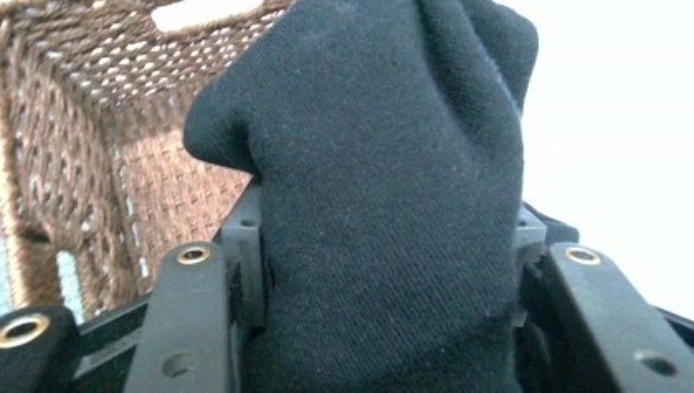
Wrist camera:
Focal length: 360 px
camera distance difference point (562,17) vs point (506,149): 33 cm
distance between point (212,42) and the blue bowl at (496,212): not in this picture
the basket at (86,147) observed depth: 27 cm
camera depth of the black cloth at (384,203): 8 cm
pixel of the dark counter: dark counter not found
